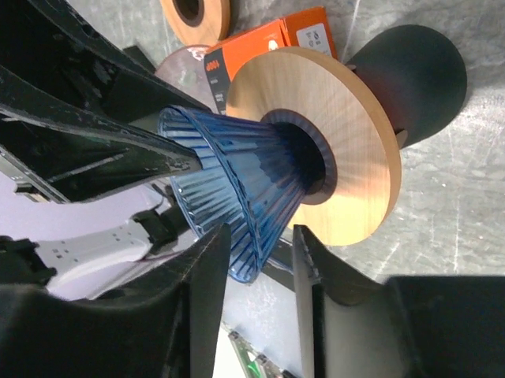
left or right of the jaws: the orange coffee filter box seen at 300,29 right
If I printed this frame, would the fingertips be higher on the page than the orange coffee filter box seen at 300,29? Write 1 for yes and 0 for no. 0
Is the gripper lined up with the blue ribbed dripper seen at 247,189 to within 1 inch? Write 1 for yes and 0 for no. 1
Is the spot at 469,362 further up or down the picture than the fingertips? down
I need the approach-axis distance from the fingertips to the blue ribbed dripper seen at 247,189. 1.5 centimeters
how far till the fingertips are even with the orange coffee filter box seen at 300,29 19.8 centimeters
